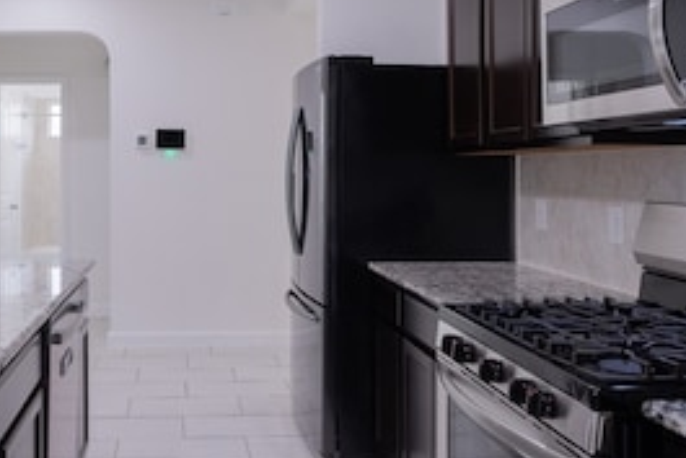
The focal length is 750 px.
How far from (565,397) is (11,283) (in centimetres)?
164

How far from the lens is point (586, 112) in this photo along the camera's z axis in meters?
1.96

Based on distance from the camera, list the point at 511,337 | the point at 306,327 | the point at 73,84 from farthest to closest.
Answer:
the point at 73,84
the point at 306,327
the point at 511,337

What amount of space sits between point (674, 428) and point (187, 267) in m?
4.15

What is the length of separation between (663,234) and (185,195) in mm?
3480

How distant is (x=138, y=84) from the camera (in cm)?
493

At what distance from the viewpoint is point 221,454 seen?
3353mm

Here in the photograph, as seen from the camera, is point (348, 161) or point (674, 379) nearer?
point (674, 379)

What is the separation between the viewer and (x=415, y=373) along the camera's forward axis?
8.99ft

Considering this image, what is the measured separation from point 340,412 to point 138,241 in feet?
7.98

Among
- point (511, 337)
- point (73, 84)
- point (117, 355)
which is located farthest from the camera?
point (73, 84)

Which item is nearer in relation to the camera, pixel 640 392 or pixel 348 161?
pixel 640 392

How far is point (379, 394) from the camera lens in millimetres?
3118

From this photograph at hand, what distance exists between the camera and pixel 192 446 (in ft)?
11.2

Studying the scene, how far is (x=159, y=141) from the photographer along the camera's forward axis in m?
4.98

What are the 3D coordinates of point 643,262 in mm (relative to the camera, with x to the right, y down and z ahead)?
(794, 78, 2274)

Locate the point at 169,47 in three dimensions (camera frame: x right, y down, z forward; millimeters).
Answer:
(-1201, -1248, 4967)

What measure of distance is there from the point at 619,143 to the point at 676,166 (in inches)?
7.4

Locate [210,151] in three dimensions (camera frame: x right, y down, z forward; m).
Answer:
(-0.93, -0.54, 5.09)

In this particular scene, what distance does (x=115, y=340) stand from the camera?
16.6 ft

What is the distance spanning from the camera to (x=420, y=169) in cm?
319

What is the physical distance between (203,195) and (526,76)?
3.05 meters
